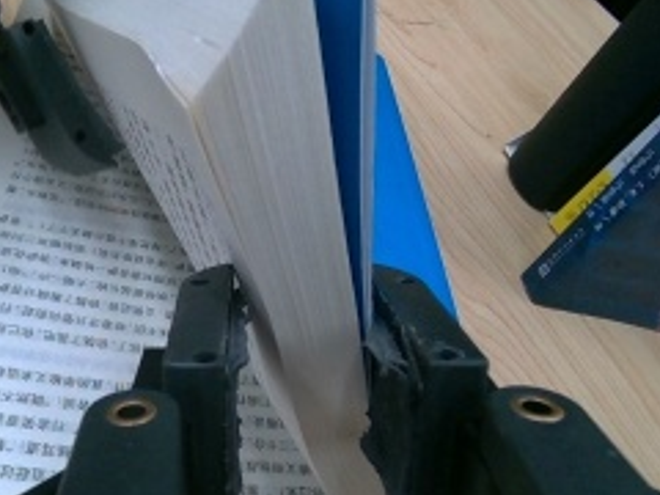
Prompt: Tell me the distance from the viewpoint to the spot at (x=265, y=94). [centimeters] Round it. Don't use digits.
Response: eight centimetres

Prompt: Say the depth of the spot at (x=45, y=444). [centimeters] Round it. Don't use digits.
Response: sixteen centimetres

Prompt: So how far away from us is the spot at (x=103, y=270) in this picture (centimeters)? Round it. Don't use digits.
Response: twenty centimetres

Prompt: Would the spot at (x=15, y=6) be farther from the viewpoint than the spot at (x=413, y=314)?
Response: yes

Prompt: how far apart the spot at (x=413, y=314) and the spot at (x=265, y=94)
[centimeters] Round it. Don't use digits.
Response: four centimetres

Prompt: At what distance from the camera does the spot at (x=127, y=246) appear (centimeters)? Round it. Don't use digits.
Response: twenty-one centimetres

